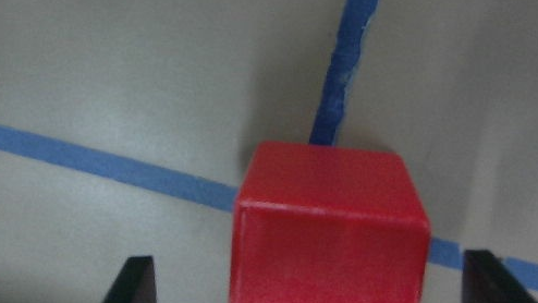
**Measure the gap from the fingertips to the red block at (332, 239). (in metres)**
Close to 0.037 metres.

